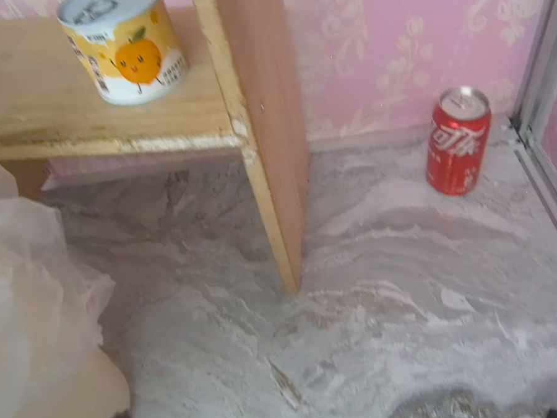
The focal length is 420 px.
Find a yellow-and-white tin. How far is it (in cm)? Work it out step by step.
Pixel: (113, 18)
Edge pixels: (79, 57), (171, 25)
Apparent span = √((171 - 79)² + (57 - 25)²) = 97 px
Real span ≈ 7.0 cm
Distance from the camera = focal length × real span / apparent span = 420 × 7.0 / 97 = 30.3 cm
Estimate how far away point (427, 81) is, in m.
0.58
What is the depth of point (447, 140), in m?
0.46
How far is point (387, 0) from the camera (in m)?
0.50
